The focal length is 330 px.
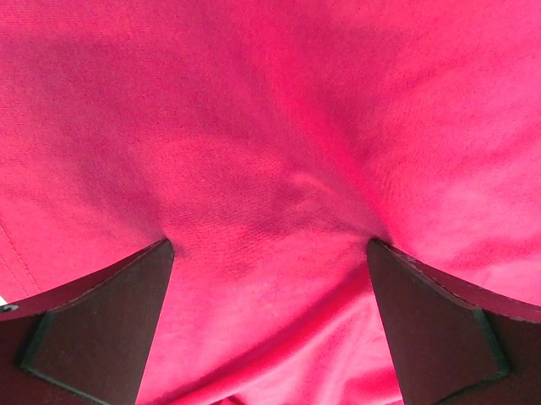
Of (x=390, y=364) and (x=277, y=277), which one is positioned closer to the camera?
(x=277, y=277)

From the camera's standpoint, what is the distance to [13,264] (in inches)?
6.14

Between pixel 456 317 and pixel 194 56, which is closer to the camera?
pixel 456 317

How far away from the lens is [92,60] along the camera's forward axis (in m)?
0.108

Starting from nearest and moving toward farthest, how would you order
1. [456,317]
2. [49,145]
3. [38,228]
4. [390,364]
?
[456,317]
[49,145]
[38,228]
[390,364]

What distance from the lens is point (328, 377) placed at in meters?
0.189

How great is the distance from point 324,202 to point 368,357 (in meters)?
0.106

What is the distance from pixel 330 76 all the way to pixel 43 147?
0.109 metres

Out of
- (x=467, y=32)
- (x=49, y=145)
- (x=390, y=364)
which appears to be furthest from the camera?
(x=390, y=364)

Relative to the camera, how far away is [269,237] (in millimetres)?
144

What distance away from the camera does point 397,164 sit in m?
0.127

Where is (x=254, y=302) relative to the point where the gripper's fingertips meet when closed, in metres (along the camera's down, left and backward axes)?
(0.030, 0.008, -0.017)

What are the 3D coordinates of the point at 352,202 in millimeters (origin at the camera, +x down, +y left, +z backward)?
(-2, -33, -135)

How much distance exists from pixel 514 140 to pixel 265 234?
0.333 feet

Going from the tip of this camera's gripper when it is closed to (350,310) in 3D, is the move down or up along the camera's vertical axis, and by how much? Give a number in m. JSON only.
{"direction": "down", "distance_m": 0.033}

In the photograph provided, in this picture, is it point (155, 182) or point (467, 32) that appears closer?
point (467, 32)

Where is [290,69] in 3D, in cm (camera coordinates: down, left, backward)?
(-4.6, -0.6, -10.9)

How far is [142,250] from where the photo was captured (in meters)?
0.127

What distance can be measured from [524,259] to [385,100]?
0.344ft

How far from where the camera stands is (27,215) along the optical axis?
14.0 cm

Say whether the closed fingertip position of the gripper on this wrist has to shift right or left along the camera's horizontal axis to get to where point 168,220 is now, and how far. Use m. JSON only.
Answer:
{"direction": "left", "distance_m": 0.043}

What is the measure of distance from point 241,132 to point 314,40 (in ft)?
0.128

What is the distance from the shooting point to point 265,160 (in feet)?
0.413

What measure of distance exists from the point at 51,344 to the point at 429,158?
129 millimetres

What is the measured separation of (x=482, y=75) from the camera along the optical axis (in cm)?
10.9

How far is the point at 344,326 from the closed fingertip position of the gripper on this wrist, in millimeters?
61

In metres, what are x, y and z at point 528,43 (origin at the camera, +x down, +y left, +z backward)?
(-0.052, -0.081, -0.104)
